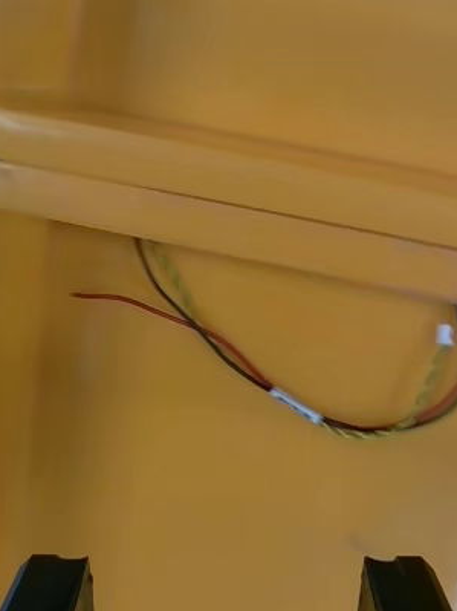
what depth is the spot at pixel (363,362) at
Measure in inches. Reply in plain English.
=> In camera coordinates, the spot at pixel (363,362) has a depth of 10.1 in.
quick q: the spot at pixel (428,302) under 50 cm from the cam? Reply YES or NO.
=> YES
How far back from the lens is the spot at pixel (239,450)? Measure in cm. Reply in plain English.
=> The camera is separated from the spot at pixel (239,450) by 27.1 cm.
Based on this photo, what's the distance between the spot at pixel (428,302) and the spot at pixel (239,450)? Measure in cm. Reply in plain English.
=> The vector from the spot at pixel (428,302) to the spot at pixel (239,450) has a length of 10.4 cm.
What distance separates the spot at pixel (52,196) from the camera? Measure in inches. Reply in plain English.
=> The spot at pixel (52,196) lies at roughly 7.2 in from the camera.
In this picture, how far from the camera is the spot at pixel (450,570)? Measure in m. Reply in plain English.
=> From where the picture was taken, the spot at pixel (450,570) is about 0.279 m away.
